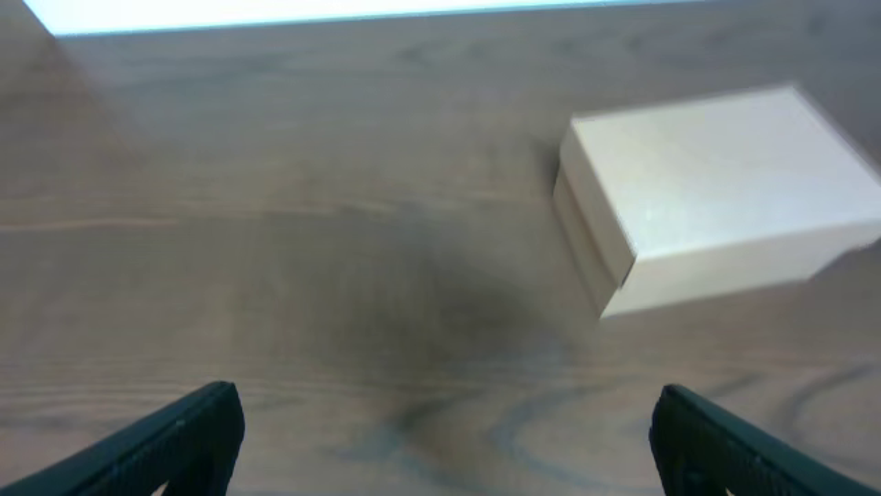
Q1. How far would my fingertips travel in a straight line to get to the box at x=717, y=190?
A1. roughly 30.0 cm

